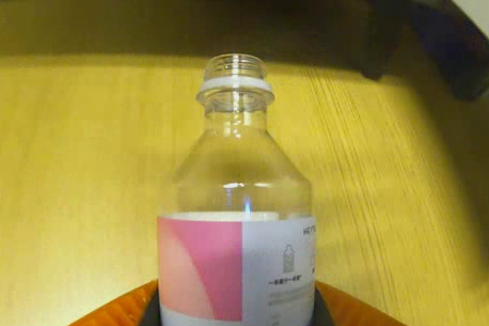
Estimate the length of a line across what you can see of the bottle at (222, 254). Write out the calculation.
True size ≈ 5.5 cm
Edge pixels: (159, 254), (313, 254)
Apparent size = 313 - 159 = 154 px
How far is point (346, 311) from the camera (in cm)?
11.2
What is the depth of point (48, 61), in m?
0.223
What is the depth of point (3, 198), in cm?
15.9
